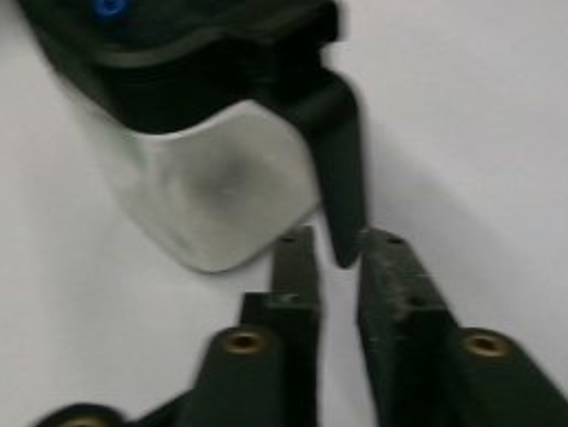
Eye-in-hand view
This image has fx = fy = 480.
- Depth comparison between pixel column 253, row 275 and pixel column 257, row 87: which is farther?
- Pixel column 253, row 275.
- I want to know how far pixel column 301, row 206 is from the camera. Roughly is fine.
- Approximately 18 cm.
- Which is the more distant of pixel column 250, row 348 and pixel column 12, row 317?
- Pixel column 12, row 317.
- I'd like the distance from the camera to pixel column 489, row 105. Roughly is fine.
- Approximately 21 cm.
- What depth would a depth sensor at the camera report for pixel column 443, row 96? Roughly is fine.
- Approximately 22 cm.
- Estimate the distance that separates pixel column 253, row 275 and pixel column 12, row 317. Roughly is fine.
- Approximately 9 cm.
